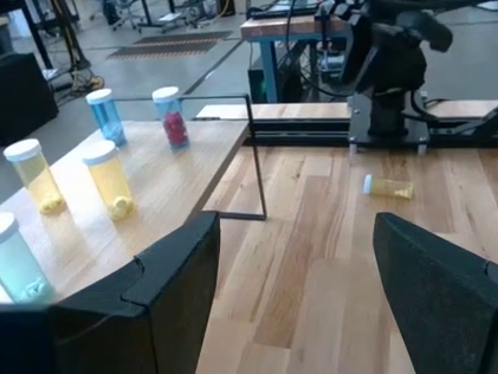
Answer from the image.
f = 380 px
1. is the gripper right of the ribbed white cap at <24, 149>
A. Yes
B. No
A. Yes
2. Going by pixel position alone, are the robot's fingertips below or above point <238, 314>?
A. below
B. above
B. above
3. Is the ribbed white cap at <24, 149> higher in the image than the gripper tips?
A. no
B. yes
B. yes
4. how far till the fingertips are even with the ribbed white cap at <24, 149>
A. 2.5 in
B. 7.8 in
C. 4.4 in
B. 7.8 in
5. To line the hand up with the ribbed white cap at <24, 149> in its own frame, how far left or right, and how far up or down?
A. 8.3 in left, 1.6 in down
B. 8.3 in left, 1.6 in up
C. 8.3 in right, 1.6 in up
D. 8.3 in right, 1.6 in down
A. 8.3 in left, 1.6 in down
